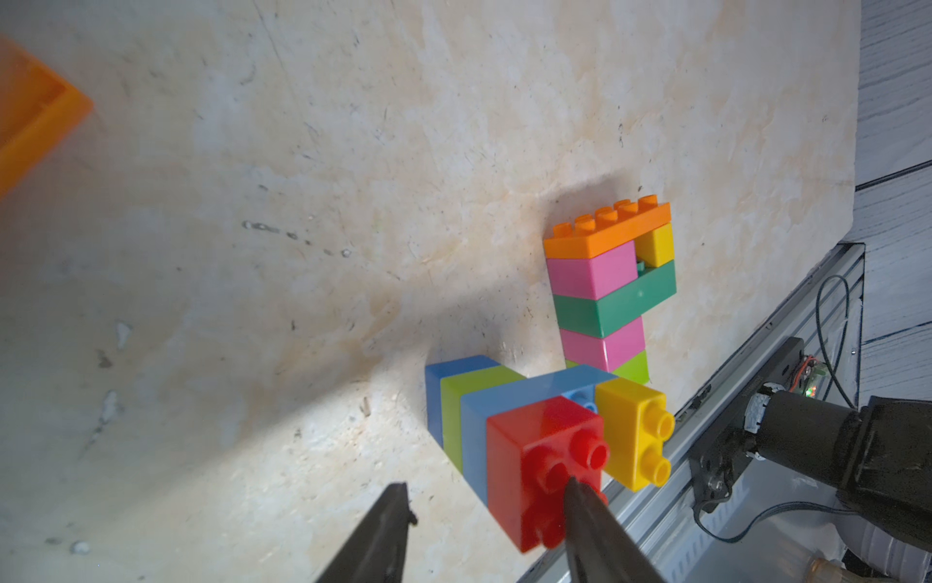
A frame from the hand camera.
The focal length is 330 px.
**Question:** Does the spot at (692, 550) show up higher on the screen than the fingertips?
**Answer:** no

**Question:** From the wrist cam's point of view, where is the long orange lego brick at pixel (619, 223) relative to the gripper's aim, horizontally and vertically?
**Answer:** right 6.5 centimeters, up 5.3 centimeters

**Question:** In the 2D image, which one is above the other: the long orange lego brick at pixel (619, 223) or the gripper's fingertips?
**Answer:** the long orange lego brick at pixel (619, 223)

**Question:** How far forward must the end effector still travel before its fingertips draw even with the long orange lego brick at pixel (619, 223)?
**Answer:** approx. 8.8 centimeters

